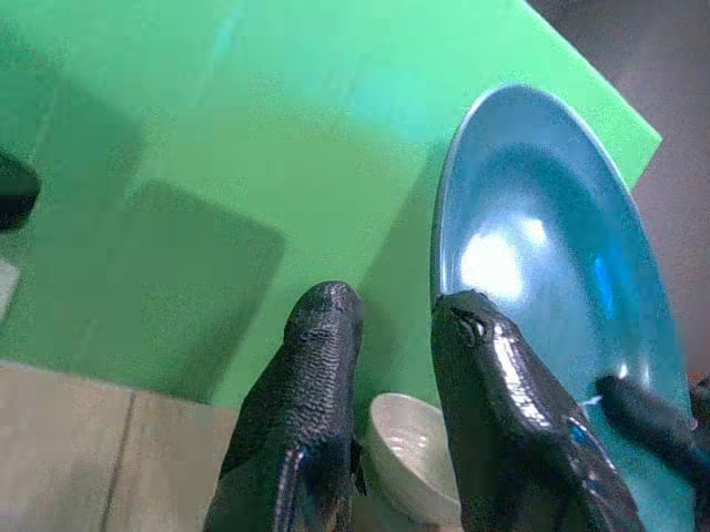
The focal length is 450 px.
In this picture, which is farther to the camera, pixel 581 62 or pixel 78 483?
pixel 581 62

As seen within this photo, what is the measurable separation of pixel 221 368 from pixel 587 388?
328mm

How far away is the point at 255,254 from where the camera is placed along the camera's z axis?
1.334 ft

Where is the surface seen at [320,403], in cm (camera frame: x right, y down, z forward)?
(-0.5, 2.0, 6.4)

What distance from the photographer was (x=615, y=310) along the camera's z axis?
0.254m

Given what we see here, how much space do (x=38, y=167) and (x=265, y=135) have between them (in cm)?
16.5

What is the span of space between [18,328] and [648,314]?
44.7 centimetres

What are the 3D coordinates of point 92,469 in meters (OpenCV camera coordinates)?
(-0.187, 0.144, 0.316)

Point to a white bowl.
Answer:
(412, 464)

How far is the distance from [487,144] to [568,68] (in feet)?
1.157

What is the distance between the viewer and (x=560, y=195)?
0.764ft

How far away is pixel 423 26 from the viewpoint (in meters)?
0.382

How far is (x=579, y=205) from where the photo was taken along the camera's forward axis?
24.1 centimetres

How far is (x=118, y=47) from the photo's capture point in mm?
312

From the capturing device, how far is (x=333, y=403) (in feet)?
0.213

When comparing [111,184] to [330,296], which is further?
[111,184]

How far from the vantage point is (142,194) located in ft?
1.159

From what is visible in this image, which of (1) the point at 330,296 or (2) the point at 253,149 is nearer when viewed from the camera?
(1) the point at 330,296
